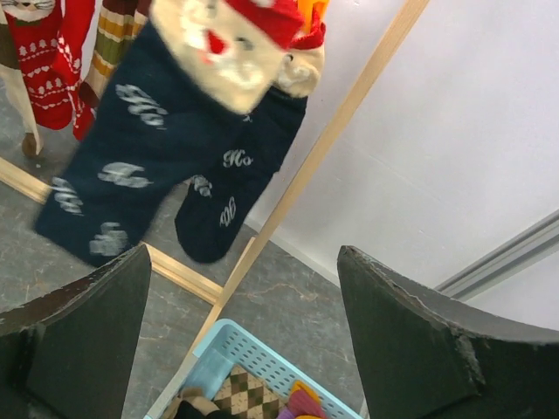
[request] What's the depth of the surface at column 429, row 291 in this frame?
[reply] 10.0 cm
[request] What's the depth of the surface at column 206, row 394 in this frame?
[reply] 48.3 cm
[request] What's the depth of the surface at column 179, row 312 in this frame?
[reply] 54.1 cm
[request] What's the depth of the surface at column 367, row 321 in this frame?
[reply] 11.6 cm
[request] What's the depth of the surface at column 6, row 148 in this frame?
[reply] 58.5 cm
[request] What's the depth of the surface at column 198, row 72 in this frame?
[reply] 18.7 cm
